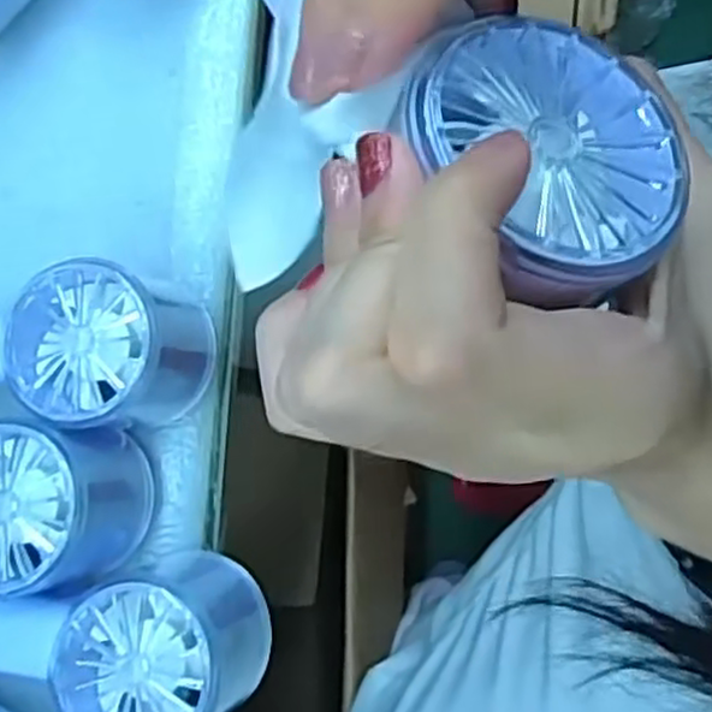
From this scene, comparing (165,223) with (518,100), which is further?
(165,223)

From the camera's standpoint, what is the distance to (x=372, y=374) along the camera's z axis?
0.407 feet

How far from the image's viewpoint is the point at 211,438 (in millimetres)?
336

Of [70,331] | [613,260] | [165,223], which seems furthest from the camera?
[165,223]

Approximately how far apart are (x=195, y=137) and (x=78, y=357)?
0.367 ft

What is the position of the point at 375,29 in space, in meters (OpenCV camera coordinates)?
(0.003, -0.056, 0.136)

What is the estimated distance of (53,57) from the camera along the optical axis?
341mm

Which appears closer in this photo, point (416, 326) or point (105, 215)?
point (416, 326)

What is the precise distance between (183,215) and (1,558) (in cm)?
14.4

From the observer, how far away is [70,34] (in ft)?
1.121

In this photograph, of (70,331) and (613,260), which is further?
(70,331)

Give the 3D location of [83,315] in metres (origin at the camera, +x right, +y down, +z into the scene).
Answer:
(-0.095, -0.015, 0.287)

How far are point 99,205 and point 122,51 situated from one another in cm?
6.8

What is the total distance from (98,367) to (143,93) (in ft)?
0.425

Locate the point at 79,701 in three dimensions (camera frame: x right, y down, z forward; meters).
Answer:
(-0.086, 0.106, 0.267)

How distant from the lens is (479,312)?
0.116 metres

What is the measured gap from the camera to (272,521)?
30.79 inches

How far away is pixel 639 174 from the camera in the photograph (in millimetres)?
154

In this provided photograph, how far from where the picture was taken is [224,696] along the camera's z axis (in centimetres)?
27.9

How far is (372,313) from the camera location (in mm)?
128

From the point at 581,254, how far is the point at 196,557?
21.8 cm

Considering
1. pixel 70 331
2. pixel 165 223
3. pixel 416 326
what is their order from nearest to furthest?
1. pixel 416 326
2. pixel 70 331
3. pixel 165 223
